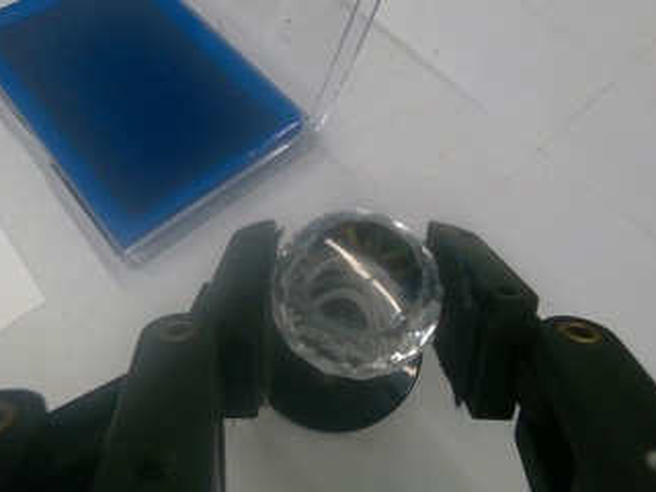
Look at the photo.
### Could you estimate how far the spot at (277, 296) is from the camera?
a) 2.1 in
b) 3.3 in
b)

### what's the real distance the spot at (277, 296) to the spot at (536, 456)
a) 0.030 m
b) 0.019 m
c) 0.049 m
c)

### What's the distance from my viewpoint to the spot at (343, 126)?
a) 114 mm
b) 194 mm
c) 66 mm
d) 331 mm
b)

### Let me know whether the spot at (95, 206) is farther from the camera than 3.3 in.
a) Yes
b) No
a)

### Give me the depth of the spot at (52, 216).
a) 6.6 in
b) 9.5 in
a)

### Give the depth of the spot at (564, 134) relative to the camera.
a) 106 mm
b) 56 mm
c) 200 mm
c)

